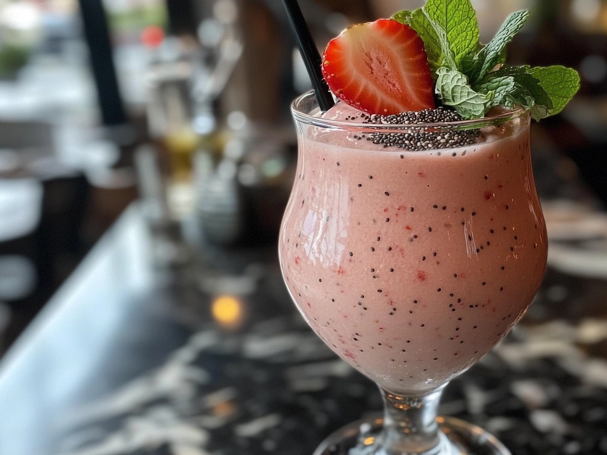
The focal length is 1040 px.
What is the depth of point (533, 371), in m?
0.468
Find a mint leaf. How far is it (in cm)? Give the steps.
Location: (500, 43)
Endpoints: (475, 81), (523, 10)
Size in pixels = √((523 - 475)² + (81 - 10)²) = 86 px
Physical size ≈ 2.9 cm
Distance = focal length × physical size / size in pixels = 1040 × 2.9 / 86 = 35.1 cm
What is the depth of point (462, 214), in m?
0.349
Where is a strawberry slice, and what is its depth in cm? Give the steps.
Location: (379, 68)
Endpoints: (326, 49), (433, 88)
Size in pixels = √((433 - 326)² + (88 - 49)²) = 114 px
Physical size ≈ 3.8 cm
Distance = focal length × physical size / size in pixels = 1040 × 3.8 / 114 = 34.7 cm
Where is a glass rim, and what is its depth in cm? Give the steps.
Location: (395, 127)
Endpoints: (294, 117), (526, 114)
Size in pixels = √((526 - 294)² + (117 - 114)²) = 232 px
Physical size ≈ 7.6 cm
Distance = focal length × physical size / size in pixels = 1040 × 7.6 / 232 = 34.1 cm
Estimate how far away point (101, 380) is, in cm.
46.0
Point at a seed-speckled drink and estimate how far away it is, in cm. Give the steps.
Location: (411, 245)
Endpoints: (301, 113), (491, 347)
Size in pixels = √((491 - 301)² + (347 - 113)²) = 301 px
Physical size ≈ 10.3 cm
Distance = focal length × physical size / size in pixels = 1040 × 10.3 / 301 = 35.6 cm
